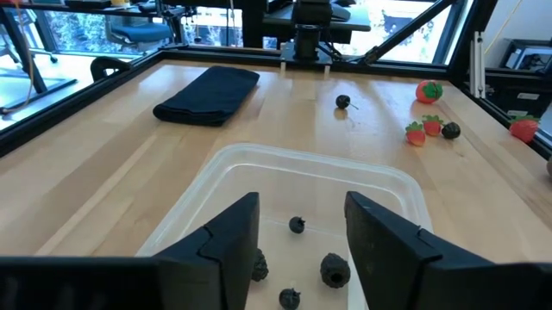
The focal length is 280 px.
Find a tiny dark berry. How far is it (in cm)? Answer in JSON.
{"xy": [260, 274], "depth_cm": 21.8}
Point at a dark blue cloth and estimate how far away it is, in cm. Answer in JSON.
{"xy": [205, 103], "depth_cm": 46.1}
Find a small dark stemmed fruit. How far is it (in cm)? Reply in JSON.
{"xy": [451, 128], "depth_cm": 44.1}
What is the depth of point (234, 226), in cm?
7.6
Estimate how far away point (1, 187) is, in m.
0.30
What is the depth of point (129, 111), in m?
0.46
